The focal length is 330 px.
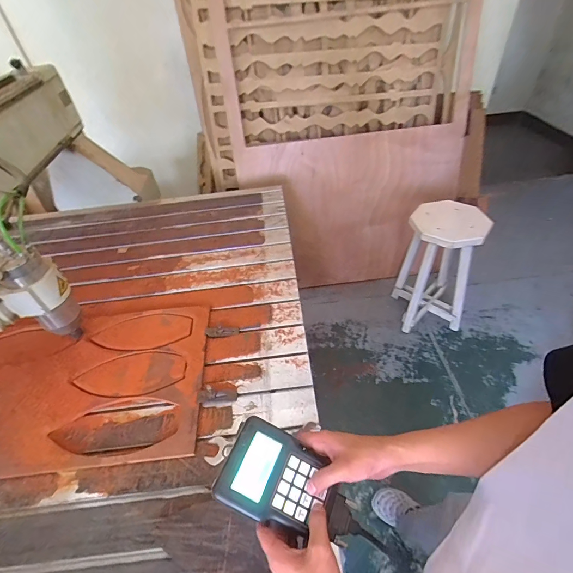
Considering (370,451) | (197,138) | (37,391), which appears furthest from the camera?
(197,138)

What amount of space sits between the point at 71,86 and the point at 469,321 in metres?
2.694

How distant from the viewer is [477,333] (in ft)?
5.880

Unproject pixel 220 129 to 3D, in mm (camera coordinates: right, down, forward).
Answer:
(-350, -836, 1783)

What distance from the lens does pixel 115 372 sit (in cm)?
90.3

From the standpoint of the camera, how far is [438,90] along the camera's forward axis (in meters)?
1.900

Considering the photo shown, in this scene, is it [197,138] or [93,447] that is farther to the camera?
[197,138]

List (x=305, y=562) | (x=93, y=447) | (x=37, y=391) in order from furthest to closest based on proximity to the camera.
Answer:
(x=37, y=391) > (x=93, y=447) > (x=305, y=562)

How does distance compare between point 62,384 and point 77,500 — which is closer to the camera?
point 77,500

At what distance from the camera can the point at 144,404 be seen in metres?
0.837

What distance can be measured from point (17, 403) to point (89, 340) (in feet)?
0.715

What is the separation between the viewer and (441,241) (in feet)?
4.698

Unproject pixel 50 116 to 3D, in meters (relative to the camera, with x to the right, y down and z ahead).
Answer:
(-0.893, -0.642, 1.264)

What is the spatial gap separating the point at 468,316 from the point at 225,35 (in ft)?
6.096

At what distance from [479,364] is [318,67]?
1652 millimetres

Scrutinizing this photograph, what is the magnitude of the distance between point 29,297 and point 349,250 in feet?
5.229

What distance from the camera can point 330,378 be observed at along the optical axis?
1645 millimetres

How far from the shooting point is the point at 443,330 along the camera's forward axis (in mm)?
1790

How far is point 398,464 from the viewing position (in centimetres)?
43.0

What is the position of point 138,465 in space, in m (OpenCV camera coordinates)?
(-0.328, 0.396, 0.739)

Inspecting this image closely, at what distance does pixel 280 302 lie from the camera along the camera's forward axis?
3.446 ft

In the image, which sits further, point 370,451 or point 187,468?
point 187,468

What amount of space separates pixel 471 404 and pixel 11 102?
214.1cm
